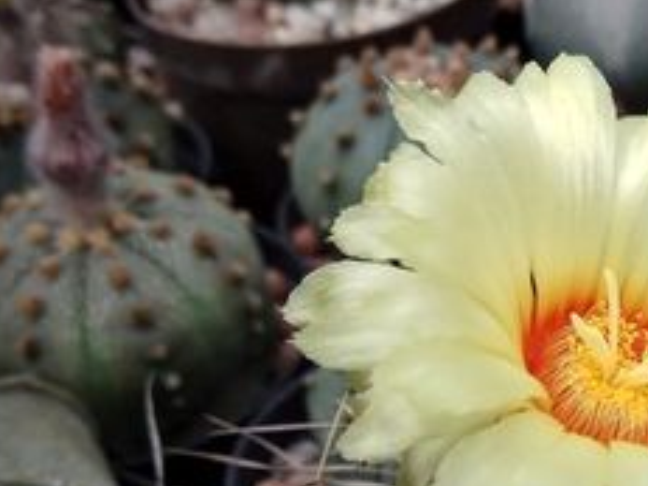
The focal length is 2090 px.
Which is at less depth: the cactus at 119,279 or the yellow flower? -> the yellow flower
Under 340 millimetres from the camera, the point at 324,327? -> yes
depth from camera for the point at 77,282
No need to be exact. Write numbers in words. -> three hundred sixty-four millimetres
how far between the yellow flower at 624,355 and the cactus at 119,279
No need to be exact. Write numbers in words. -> one hundred fifty-two millimetres
